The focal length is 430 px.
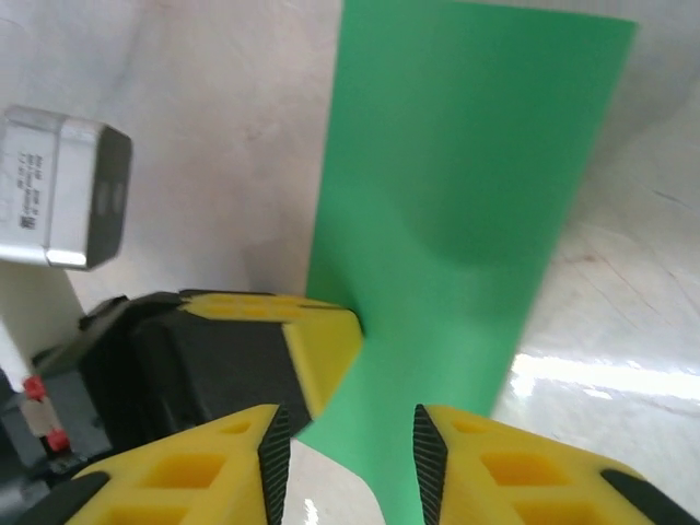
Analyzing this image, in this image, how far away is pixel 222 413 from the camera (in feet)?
0.45

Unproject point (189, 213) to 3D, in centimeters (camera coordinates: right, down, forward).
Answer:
(-7.5, -2.4, 20.7)

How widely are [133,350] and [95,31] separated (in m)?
0.16

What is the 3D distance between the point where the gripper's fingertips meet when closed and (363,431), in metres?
0.10

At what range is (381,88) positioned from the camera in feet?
0.45

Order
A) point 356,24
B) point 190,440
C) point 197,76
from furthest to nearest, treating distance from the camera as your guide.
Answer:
1. point 197,76
2. point 356,24
3. point 190,440

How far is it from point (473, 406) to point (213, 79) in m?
0.16

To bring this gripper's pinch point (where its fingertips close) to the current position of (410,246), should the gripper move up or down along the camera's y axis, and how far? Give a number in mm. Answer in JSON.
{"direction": "up", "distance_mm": 41}

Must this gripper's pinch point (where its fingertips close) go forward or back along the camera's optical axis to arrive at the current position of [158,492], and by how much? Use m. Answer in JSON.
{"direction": "back", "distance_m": 0.034}

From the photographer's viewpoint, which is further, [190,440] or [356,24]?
[356,24]

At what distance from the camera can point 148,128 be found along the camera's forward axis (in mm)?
204

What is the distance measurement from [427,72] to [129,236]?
0.626ft

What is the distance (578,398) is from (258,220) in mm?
135

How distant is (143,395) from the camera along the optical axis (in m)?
0.13

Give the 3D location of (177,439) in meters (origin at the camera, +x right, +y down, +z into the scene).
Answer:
(-0.029, 0.030, 0.074)

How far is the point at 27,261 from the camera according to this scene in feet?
0.39

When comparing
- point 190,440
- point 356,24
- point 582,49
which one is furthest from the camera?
point 356,24

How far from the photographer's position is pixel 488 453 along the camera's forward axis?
2.69 inches

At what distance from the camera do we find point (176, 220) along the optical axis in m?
0.21

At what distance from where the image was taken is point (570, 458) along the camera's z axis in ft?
0.21

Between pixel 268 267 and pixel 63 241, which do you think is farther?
pixel 268 267

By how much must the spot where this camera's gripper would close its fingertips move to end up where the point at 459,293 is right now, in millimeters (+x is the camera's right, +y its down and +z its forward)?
(37, -25, 51)

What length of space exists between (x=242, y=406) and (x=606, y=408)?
113mm

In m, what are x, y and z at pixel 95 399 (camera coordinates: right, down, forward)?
(-0.061, 0.034, 0.105)

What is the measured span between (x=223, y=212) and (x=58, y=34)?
13.5 cm

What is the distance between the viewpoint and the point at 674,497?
12.7cm

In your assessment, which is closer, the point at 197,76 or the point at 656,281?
the point at 656,281
